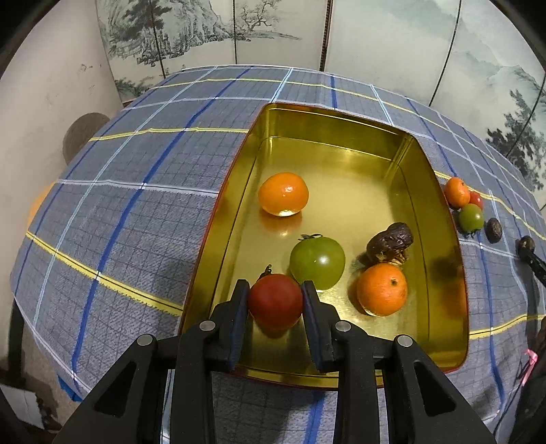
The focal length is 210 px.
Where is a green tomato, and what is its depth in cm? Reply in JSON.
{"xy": [317, 262], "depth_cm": 12.5}
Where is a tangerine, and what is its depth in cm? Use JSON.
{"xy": [283, 194], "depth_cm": 15.4}
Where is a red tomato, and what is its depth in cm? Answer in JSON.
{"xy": [274, 300], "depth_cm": 10.1}
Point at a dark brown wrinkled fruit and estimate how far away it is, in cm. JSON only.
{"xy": [390, 243], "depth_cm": 12.8}
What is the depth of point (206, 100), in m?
0.30
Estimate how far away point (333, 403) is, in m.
0.10
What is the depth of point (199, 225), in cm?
17.3
